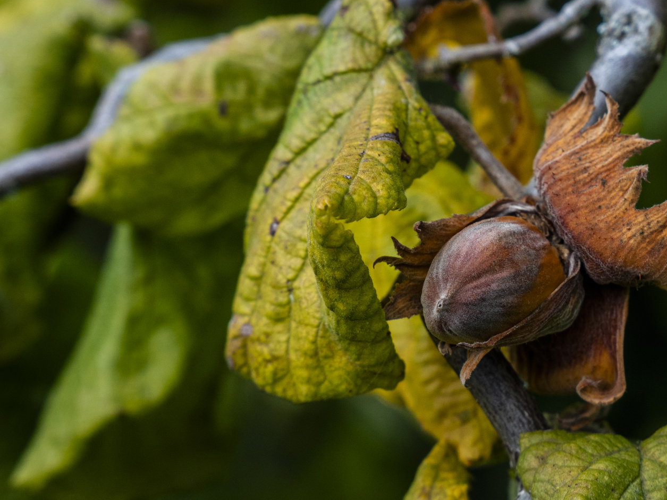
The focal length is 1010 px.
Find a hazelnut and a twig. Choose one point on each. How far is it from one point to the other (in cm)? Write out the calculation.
Hazelnut: pixel (488, 280), depth ~ 12.2 cm
Twig: pixel (513, 43), depth ~ 15.9 cm
Offset across the image ~ 3.5 cm
Depth offset = 15.9 - 12.2 = 3.7 cm
Distance = sqrt(offset across the image**2 + depth offset**2) = sqrt(3.5**2 + 3.7**2) = 5.1 cm
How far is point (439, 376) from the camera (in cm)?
14.8
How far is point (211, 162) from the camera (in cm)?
17.9
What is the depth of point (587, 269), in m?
0.129
